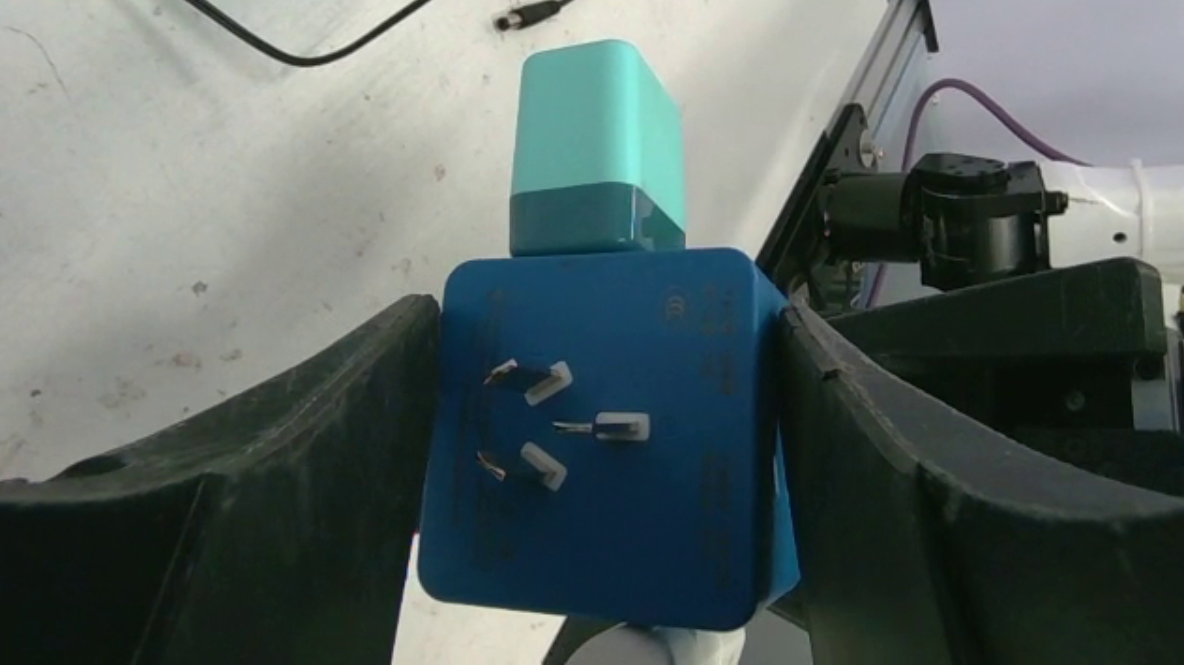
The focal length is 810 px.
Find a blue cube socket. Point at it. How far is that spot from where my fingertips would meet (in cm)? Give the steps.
Where the fingertips would meet: at (608, 317), depth ≈ 14.9 cm
Blue cube socket: at (604, 514), depth ≈ 12.9 cm
Ahead = object depth - fingertip depth = 12.9 - 14.9 = -2.0 cm
Right of the fingertips ≈ 0.0 cm
Down from the fingertips ≈ 2.9 cm
Total distance = sqrt(ahead^2 + right^2 + down^2) = sqrt((-2.0)^2 + 0.0^2 + 2.9^2) = 3.5 cm
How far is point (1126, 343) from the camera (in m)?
0.181
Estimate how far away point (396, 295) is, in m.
0.281
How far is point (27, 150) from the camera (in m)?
0.192
